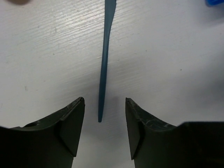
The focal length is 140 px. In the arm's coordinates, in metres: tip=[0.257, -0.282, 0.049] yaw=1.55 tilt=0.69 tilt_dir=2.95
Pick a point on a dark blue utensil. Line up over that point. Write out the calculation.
Dark blue utensil: pixel (104, 63)
Where the gripper would land: (101, 91)
Gap right in the image ≈ 0.003 m
Gap up in the image ≈ 0.038 m
Image right, in the arm's axes = (cos(yaw), sin(yaw)) = (cos(1.55), sin(1.55)) = (0.021, 1.000)
Image up, in the arm's axes = (-sin(yaw), cos(yaw)) = (-1.000, 0.021)
Move = gap right × image right + gap up × image up = 0.003 × (0.021, 1.000) + 0.038 × (-1.000, 0.021) = (-0.038, 0.004) m
New position = tip + move = (0.257, -0.282) + (-0.038, 0.004) = (0.219, -0.278) m
Distance to move = √((-0.038)² + 0.004²) = 0.038 m
Lined up before the move (within 0.02 m)? 0.038 ≥ 0.02, so no
